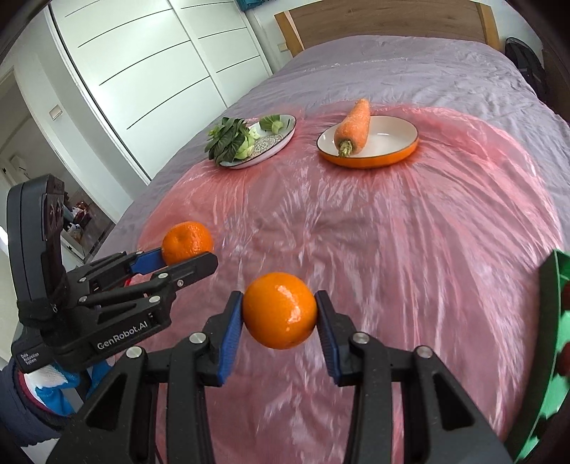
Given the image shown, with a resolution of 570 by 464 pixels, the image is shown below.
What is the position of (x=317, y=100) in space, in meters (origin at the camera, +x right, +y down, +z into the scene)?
(0.103, -0.360, 0.482)

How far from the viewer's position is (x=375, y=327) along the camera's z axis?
0.147 m

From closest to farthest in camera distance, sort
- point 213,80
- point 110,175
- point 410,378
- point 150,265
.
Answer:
point 410,378 < point 150,265 < point 213,80 < point 110,175

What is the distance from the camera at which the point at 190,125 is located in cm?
103.9

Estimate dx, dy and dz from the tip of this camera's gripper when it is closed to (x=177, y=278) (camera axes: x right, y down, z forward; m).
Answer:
(-0.069, -0.010, 0.008)

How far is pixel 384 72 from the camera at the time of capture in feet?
1.722

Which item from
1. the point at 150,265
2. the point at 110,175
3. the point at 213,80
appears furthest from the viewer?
the point at 110,175

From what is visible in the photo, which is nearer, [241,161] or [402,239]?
[402,239]

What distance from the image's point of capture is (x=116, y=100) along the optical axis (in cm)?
64.6

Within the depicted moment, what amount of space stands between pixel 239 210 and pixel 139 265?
0.569 ft

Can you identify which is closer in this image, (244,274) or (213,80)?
(244,274)

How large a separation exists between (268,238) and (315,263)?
73mm

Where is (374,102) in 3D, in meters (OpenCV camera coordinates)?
(0.209, -0.297, 0.378)

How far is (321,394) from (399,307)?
0.089 metres

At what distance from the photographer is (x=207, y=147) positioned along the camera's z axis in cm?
42.0

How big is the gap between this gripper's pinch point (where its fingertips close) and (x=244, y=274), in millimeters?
116

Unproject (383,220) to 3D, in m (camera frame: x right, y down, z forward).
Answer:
(0.105, -0.020, 0.202)

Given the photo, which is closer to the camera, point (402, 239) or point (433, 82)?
point (402, 239)

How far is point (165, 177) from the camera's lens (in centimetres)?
55.5

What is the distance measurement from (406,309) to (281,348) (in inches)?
4.22

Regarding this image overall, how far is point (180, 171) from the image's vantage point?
523 millimetres

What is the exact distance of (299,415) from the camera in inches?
4.97

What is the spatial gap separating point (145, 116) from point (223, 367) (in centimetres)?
116.5

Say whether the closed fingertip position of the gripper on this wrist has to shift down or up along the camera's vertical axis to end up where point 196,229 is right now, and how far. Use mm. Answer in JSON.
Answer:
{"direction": "up", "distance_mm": 44}

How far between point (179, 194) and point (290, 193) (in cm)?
22.7

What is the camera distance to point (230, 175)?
40.1cm

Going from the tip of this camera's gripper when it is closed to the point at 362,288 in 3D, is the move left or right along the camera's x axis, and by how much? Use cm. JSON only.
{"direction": "right", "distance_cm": 6.9}
